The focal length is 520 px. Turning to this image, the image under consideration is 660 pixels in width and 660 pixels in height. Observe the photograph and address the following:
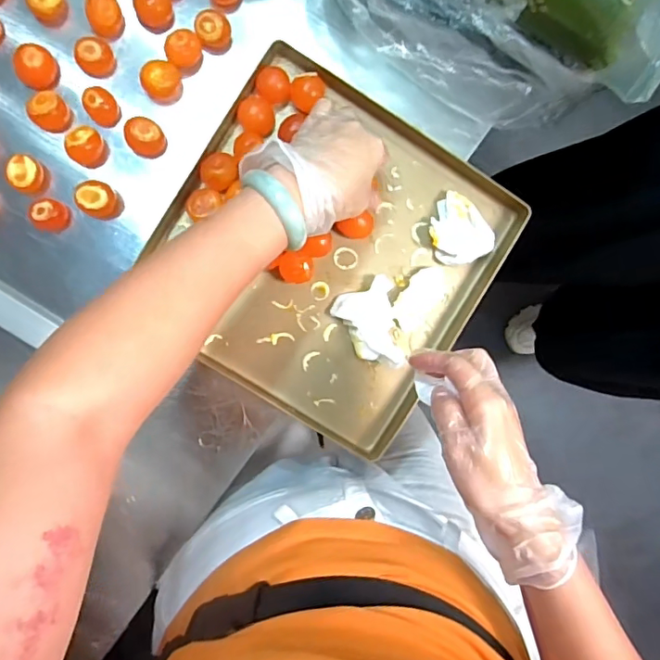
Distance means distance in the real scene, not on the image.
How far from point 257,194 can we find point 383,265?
0.191 m

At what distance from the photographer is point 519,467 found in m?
0.333

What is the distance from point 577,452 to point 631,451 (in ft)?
0.543

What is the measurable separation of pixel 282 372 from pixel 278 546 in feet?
0.548

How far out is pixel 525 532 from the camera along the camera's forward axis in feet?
1.052

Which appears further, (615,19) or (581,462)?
(581,462)

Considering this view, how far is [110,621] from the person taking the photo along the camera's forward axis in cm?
49.6

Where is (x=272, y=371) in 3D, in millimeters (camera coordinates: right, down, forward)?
(-55, 39, 497)

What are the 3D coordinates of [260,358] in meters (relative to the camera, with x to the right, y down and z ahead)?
(-0.066, 0.027, 0.495)

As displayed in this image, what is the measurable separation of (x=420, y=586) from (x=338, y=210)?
268mm

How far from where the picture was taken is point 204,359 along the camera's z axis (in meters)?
0.485

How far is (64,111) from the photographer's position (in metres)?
0.460

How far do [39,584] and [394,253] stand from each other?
388mm

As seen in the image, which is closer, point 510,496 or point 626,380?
point 510,496

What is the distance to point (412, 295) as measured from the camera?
492mm

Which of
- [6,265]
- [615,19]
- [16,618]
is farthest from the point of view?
[6,265]

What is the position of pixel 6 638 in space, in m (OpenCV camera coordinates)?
(-0.112, 0.107, 0.181)

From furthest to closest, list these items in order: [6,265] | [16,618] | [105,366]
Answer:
[6,265] > [105,366] > [16,618]

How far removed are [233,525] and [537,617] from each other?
0.792 feet

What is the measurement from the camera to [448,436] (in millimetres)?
345

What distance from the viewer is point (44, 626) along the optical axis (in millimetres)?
195

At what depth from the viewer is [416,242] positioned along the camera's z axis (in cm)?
50.3

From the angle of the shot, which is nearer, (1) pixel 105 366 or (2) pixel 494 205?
(1) pixel 105 366
